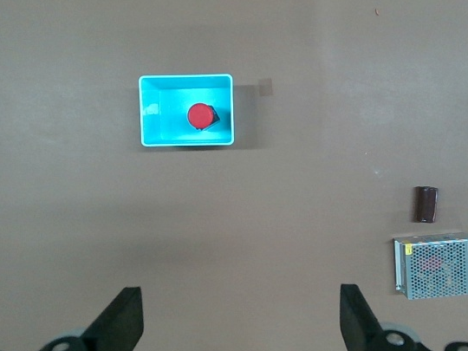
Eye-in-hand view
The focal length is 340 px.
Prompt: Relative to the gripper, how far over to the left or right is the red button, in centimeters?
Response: left: 8.4

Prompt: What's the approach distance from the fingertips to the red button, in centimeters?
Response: 34.8

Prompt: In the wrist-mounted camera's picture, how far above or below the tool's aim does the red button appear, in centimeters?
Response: up: 11.2

